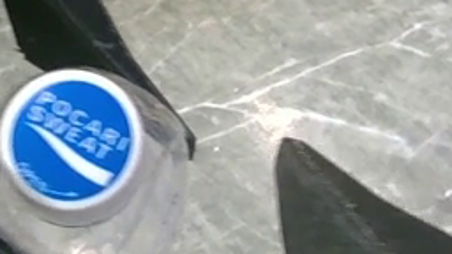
<question>To get the blue cap at pixel (x=67, y=134) out of the picture by the shortest sideways route, do I slide it left or right? Format: JSON</question>
<answer>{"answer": "left"}</answer>
<question>Is a rightward sweep from the image centre the one that risks meeting the blue cap at pixel (x=67, y=134)? Format: JSON</question>
<answer>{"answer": "no"}</answer>
